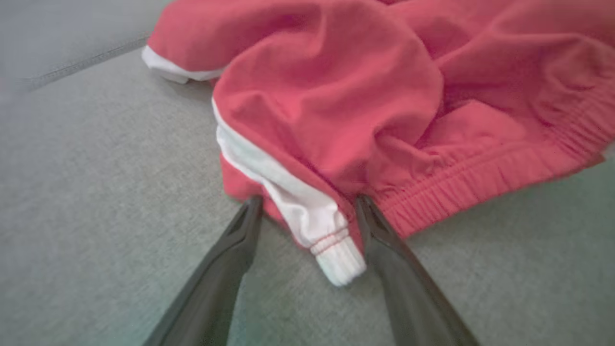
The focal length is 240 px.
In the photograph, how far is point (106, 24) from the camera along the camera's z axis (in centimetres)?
38.0

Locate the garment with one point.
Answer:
(365, 96)

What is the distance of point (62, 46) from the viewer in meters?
0.333
